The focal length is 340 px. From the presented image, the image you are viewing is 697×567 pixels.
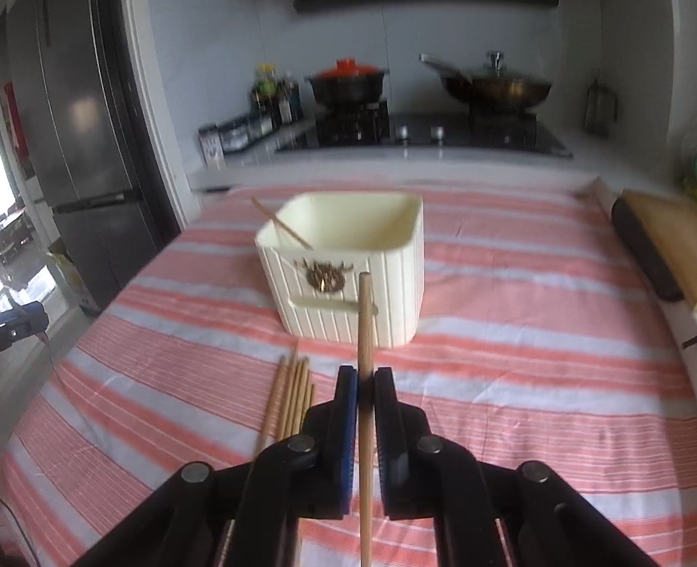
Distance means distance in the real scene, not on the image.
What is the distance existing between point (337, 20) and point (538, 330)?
47.42 inches

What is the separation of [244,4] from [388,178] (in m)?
0.936

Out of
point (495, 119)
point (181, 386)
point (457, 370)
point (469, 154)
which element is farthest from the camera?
point (495, 119)

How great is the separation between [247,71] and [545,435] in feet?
4.299

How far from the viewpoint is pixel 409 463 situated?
0.069 metres

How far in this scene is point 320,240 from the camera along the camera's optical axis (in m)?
0.439

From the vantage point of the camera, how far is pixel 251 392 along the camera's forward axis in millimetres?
343

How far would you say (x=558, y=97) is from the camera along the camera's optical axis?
900 mm

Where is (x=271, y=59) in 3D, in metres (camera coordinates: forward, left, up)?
(1.112, 0.309, 0.871)

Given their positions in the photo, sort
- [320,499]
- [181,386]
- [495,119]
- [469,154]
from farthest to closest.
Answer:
[495,119] → [469,154] → [181,386] → [320,499]

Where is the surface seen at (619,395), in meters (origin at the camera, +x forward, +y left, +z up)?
(0.257, -0.277, -0.115)

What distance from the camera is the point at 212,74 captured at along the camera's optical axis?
870 mm

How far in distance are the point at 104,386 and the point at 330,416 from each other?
0.439 meters

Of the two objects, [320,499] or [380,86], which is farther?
[380,86]

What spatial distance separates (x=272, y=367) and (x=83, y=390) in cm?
29.4

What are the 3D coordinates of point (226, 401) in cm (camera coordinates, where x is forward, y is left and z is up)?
(33.7, 13.1, -12.5)

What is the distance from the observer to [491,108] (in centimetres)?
73.0

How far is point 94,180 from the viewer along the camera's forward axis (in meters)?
0.915

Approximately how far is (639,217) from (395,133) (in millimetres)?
629

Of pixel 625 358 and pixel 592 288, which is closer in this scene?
pixel 625 358

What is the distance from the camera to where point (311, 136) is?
0.935 metres

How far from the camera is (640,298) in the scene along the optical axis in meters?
0.350

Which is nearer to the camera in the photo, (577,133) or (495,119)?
(495,119)
